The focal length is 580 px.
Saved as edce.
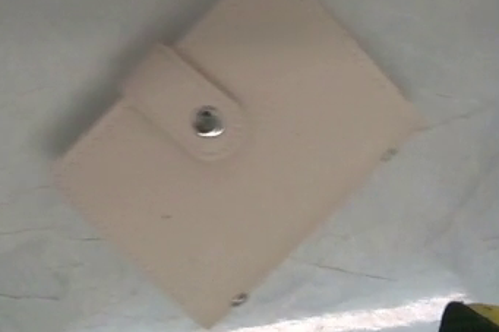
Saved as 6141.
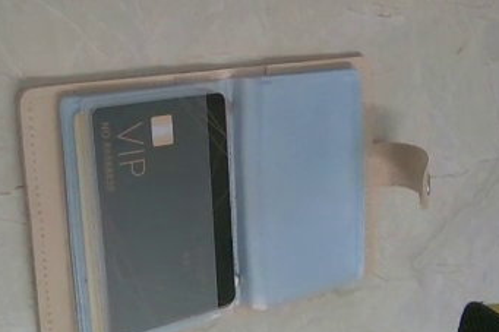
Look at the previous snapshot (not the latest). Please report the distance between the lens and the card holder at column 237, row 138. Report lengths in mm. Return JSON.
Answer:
{"result_mm": 188}
